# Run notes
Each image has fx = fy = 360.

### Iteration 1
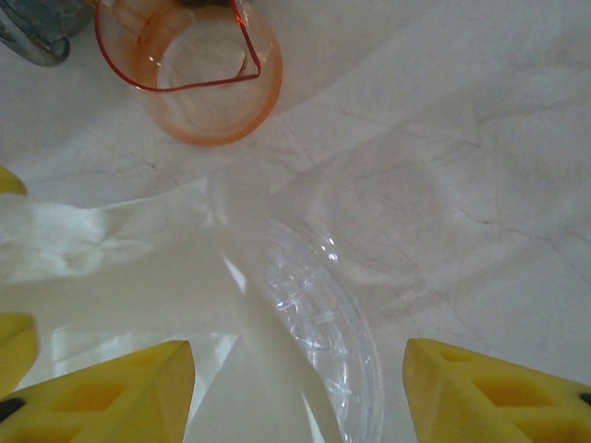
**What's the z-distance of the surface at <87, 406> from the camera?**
2.8 in

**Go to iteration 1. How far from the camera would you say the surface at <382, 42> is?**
10.1 in


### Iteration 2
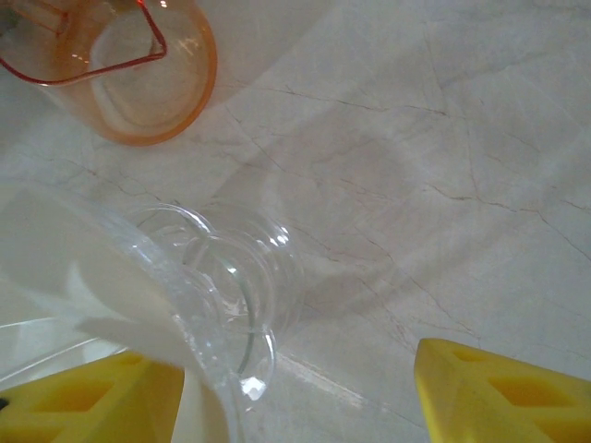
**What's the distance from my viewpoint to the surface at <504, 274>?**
8.8 in

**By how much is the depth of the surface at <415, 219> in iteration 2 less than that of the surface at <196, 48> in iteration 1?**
1.5 in

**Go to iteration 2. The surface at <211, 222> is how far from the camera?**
9.6 in

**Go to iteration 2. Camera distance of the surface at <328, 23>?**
9.1 in

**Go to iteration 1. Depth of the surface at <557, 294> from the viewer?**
9.9 in

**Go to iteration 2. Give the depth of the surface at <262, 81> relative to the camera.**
9.3 in

